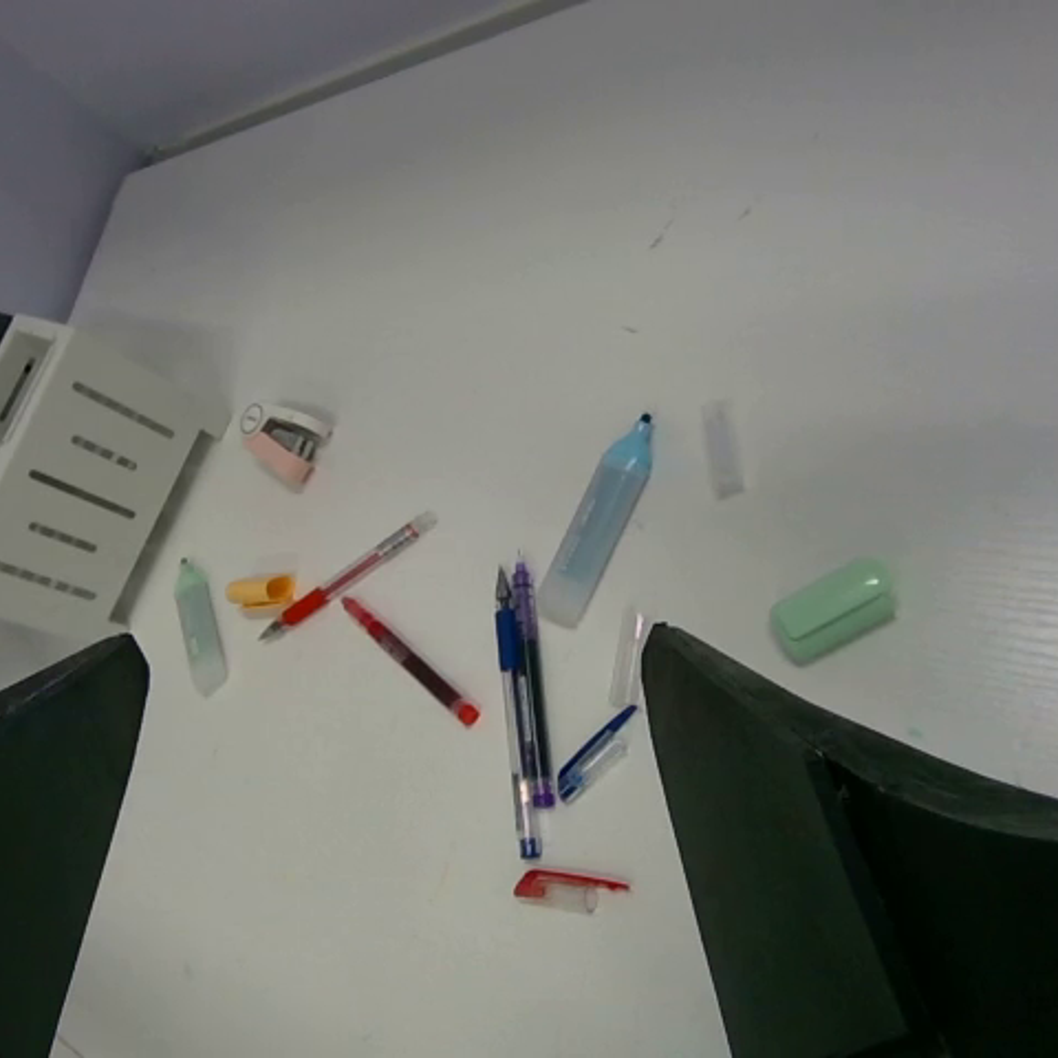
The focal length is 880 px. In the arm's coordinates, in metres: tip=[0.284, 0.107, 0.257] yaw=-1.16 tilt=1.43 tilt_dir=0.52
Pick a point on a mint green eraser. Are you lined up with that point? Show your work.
Mint green eraser: at (838, 607)
Where the gripper would land if lowered straight down: (802, 841)
Offset right in the picture ≈ 0.034 m
Offset up in the picture ≈ 0.075 m
Picture right, in the arm's axes = (cos(yaw), sin(yaw)) = (cos(-1.16), sin(-1.16)) = (0.399, -0.917)
Picture up, in the arm's axes = (-sin(yaw), cos(yaw)) = (0.917, 0.399)
Move = offset right × picture right + offset up × picture up = 0.034 × (0.399, -0.917) + 0.075 × (0.917, 0.399) = (0.082, -0.001) m
Target = tip + move = (0.284, 0.107) + (0.082, -0.001) = (0.366, 0.106) m
Distance to move = √(0.082² + (-0.001)²) = 0.082 m
Lined up (within 0.02 m)? 0.082 ≥ 0.02, so no
